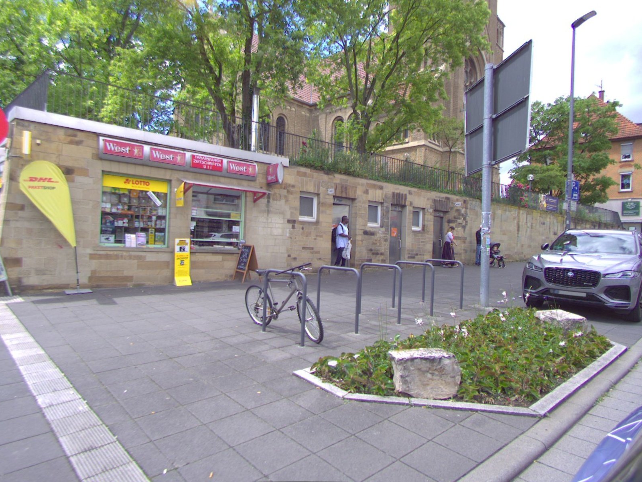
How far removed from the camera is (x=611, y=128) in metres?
39.4

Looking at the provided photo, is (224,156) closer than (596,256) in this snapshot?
No

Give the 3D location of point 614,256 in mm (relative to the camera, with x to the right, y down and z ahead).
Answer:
(5426, 263, 7667)

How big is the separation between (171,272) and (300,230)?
13.3 ft

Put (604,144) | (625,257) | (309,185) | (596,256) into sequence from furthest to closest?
(604,144)
(309,185)
(596,256)
(625,257)

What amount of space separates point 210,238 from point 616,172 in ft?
162

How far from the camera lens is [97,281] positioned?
340 inches

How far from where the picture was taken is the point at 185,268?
9746mm

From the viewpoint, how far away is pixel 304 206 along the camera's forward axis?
12478 mm

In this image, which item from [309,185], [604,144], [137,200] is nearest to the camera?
[137,200]

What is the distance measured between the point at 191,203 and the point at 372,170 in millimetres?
7301

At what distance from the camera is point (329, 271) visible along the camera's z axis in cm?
1290

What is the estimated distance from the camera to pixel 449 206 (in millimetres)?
16827

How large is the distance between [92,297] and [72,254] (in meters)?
1.43

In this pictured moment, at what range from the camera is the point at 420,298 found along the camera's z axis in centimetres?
880

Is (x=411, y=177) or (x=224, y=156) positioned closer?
(x=224, y=156)

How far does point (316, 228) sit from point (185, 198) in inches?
168

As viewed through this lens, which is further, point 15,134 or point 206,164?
point 206,164

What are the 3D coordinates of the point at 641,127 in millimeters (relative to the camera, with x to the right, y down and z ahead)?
(33943, -11567, 43957)

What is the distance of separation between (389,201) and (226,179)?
6411mm

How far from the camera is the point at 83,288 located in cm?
826

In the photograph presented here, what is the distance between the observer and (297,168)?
12000mm

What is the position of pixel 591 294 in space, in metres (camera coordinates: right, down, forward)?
(4.92, 0.94, 7.56)
